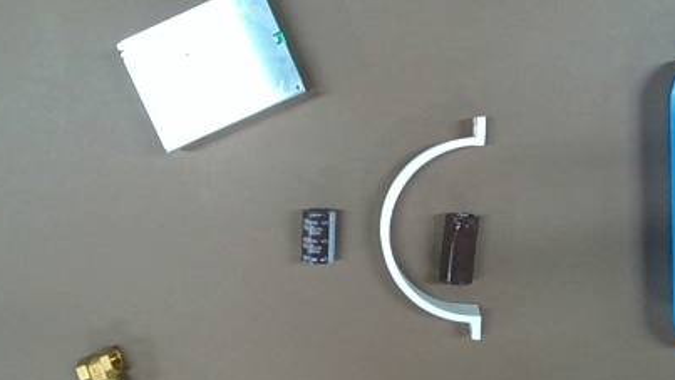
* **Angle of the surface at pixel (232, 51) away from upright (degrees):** 89
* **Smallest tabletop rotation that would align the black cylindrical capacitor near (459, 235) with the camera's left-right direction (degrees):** 88
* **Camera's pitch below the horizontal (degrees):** 83
